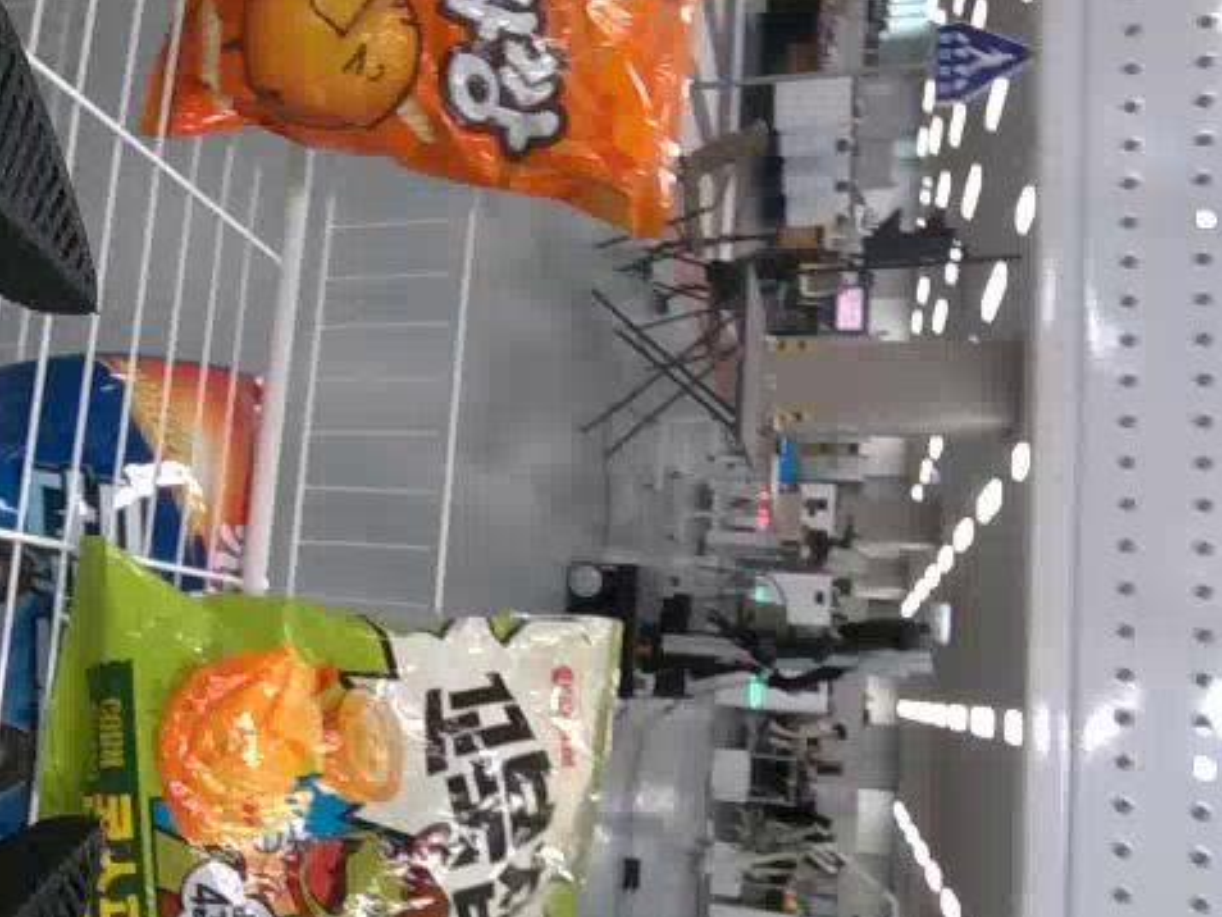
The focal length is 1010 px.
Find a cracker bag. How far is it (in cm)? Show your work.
Pixel: (316, 782)
Edges: (43, 752), (585, 837)
Size in pixels = √((585 − 43)² + (837 − 752)²) = 549 px
True size ≈ 22.3 cm
Distance from the camera = focal length × true size ÷ size in pixels = 1010 × 22.3 ÷ 549 = 41.0 cm
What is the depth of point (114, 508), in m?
0.451
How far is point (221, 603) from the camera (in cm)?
39.1
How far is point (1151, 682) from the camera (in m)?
0.380
